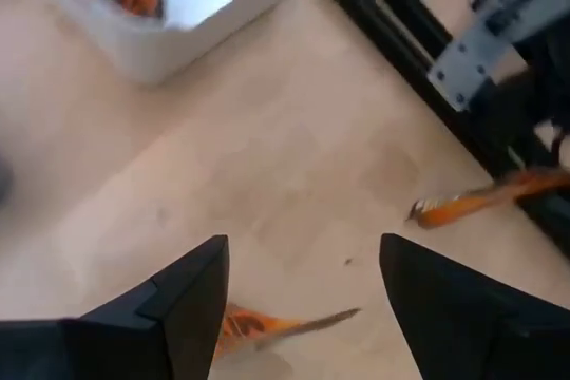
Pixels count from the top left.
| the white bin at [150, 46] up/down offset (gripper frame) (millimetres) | up: 69 |
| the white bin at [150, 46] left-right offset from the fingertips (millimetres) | left: 83 |
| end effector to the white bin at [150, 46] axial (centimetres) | 12.9 |
